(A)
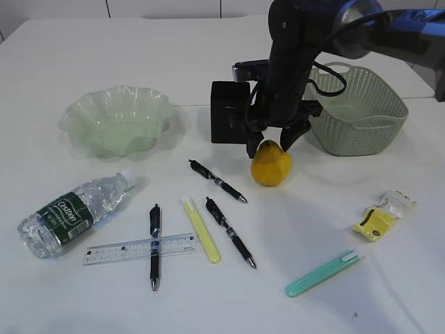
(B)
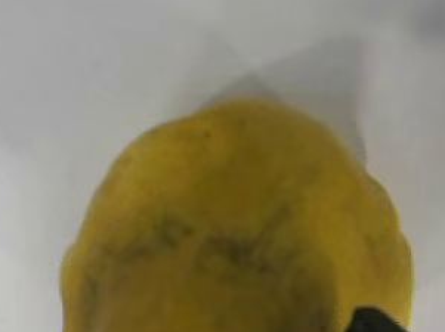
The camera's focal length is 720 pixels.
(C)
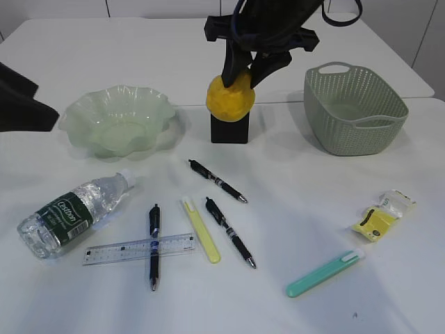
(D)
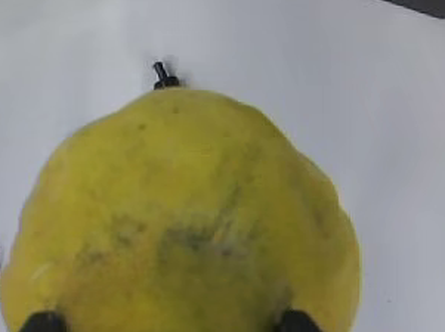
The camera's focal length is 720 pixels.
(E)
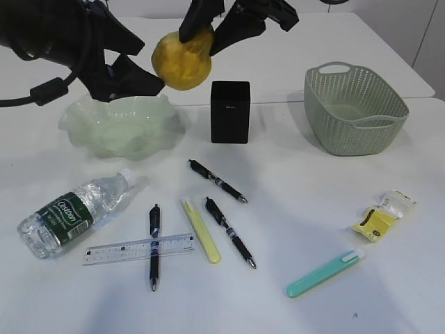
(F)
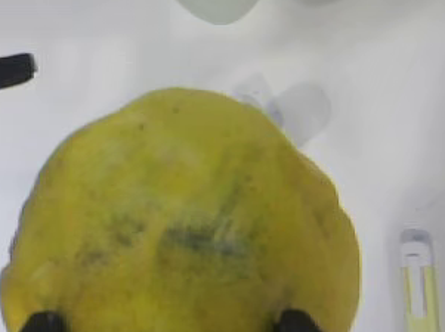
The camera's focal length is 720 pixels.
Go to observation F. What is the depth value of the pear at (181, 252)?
10.9 centimetres.
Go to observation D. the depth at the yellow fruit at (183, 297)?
10.5 centimetres, roughly.
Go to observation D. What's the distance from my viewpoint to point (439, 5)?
Estimated at 29.6 centimetres.
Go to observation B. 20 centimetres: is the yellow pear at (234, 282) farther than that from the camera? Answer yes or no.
no
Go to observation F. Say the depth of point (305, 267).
Roughly 12.2 centimetres from the viewpoint.
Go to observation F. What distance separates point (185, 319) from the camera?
The depth is 10.2 centimetres.
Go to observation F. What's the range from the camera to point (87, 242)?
It's about 11.4 centimetres away.
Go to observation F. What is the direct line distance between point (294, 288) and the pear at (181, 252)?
My estimate is 2.2 centimetres.
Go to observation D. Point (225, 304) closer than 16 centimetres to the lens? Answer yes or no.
yes
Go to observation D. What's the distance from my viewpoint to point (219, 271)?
11.1 centimetres.
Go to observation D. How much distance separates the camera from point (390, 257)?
I'd say 31.3 centimetres.
